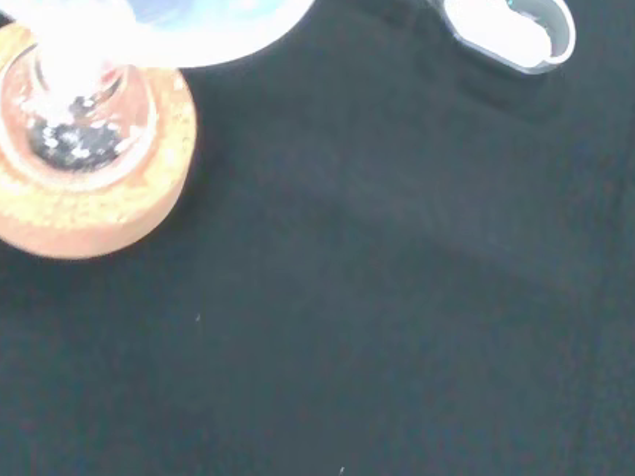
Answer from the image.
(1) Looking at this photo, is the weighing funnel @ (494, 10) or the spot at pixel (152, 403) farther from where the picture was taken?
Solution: The weighing funnel @ (494, 10).
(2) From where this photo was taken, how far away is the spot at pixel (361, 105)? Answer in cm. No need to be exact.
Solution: Approx. 36 cm.
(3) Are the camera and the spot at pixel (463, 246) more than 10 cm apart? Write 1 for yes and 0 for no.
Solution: 1
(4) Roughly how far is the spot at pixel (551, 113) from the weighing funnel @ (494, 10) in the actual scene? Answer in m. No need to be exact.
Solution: Approx. 0.05 m.
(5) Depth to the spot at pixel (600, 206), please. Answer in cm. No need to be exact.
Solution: Approx. 38 cm.
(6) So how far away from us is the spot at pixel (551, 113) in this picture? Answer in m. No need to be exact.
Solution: Approx. 0.38 m.
